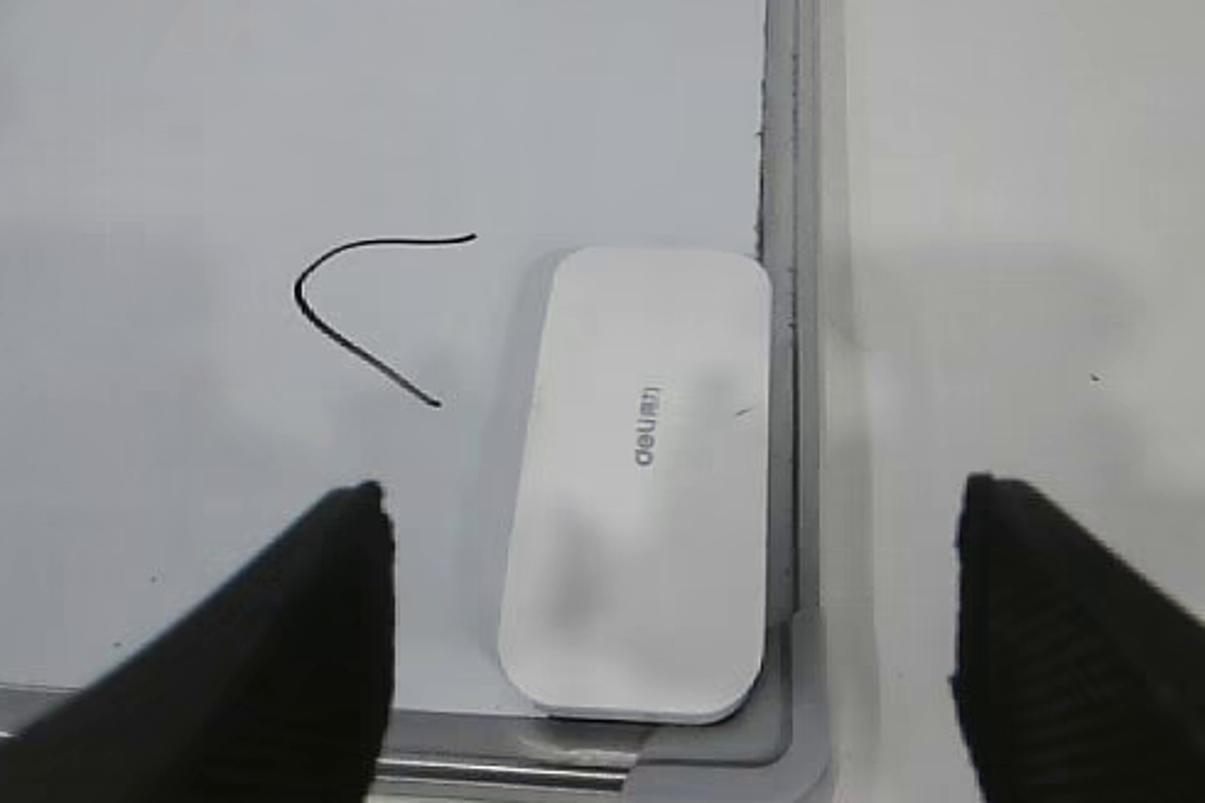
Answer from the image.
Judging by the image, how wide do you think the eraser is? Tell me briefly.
Maybe 2.4 inches.
